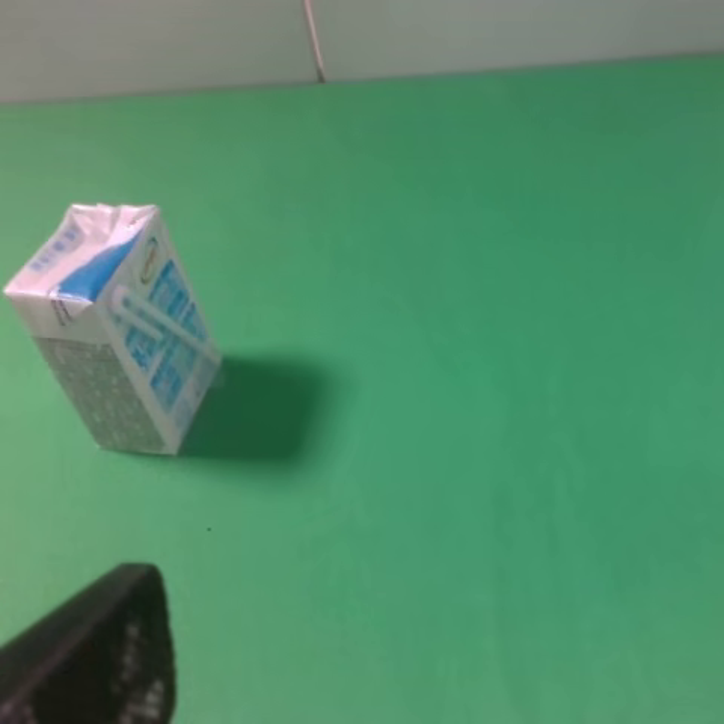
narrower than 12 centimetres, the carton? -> yes
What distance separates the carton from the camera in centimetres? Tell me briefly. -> The carton sits about 39.1 centimetres away.
